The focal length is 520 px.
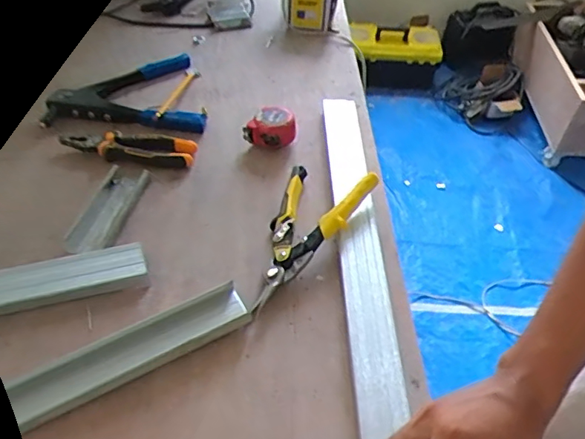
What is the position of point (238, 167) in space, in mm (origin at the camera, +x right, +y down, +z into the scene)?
(-79, -77, 765)

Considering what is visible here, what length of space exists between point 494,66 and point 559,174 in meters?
0.544

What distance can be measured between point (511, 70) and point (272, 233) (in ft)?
6.101

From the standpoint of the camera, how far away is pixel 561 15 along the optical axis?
2.023 meters

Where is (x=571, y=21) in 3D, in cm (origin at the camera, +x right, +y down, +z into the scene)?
(107.9, -76.6, 202.2)

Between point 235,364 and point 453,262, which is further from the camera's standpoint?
point 453,262

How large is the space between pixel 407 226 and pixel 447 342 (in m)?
0.459

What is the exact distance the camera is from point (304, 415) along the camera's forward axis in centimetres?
50.9

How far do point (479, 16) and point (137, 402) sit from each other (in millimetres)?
2070

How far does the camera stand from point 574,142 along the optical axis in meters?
1.766

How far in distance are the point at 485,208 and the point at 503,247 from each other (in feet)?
0.533

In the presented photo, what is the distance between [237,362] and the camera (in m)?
0.547

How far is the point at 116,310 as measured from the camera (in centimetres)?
58.4

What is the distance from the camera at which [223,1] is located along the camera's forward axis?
1.179 m

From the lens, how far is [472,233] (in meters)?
1.695

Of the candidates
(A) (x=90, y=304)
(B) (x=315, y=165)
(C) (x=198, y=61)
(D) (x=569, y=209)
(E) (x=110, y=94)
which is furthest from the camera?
(D) (x=569, y=209)

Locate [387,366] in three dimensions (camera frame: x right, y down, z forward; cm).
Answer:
(9.5, 14.8, 52.4)

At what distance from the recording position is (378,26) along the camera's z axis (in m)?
2.164

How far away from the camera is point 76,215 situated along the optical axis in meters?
0.711

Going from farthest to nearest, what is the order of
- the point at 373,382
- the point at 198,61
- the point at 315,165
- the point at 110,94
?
the point at 198,61 > the point at 110,94 > the point at 315,165 > the point at 373,382

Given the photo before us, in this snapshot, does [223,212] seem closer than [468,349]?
Yes

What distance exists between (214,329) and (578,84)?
1.669m
